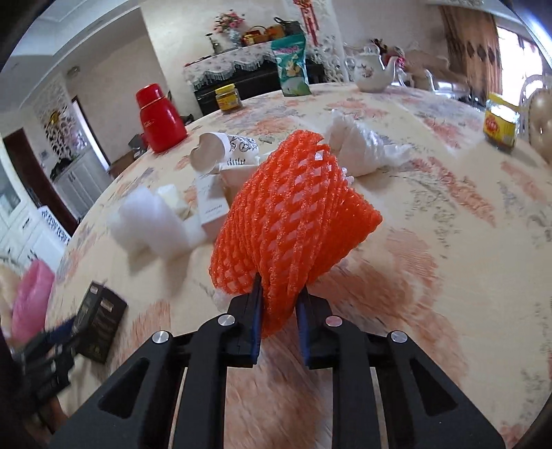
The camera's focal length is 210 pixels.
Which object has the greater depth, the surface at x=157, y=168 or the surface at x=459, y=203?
The surface at x=157, y=168
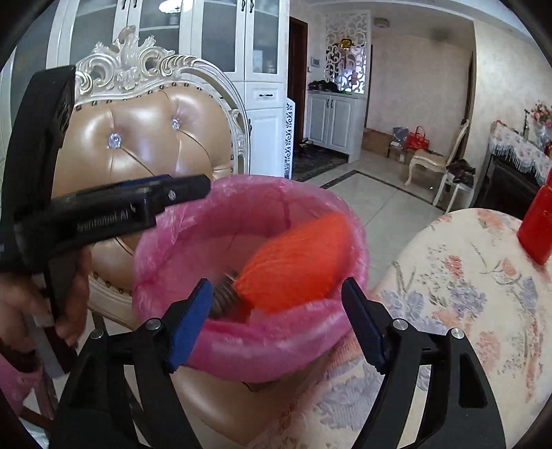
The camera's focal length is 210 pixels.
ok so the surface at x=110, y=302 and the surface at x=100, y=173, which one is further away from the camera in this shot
The surface at x=110, y=302
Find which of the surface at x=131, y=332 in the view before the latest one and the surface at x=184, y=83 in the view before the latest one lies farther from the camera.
The surface at x=184, y=83 in the view before the latest one
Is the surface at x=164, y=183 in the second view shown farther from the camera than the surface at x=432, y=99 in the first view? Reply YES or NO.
NO
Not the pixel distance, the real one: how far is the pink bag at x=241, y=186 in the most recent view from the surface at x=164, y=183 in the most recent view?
0.169 m
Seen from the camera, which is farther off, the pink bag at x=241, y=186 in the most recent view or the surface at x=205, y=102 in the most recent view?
The surface at x=205, y=102 in the most recent view
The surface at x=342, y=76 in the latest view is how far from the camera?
2.465 m
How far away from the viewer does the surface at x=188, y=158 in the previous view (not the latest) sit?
0.449 m
